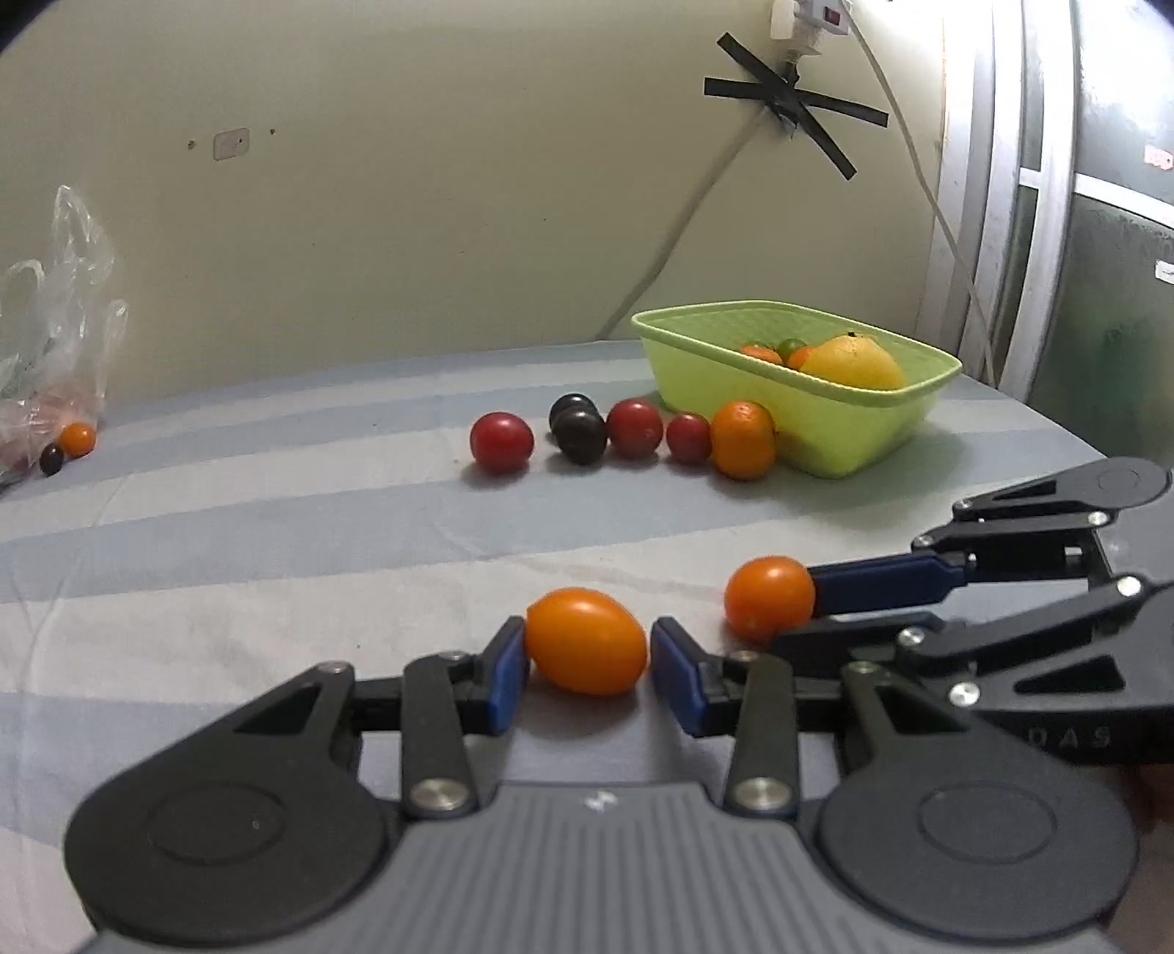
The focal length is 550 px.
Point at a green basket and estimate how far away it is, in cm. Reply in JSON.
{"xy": [851, 434], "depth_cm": 24.0}
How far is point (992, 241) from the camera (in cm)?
48.5
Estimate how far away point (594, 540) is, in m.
0.218
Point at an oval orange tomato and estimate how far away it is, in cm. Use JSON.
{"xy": [587, 641], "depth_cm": 13.5}
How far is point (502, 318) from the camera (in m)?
0.472
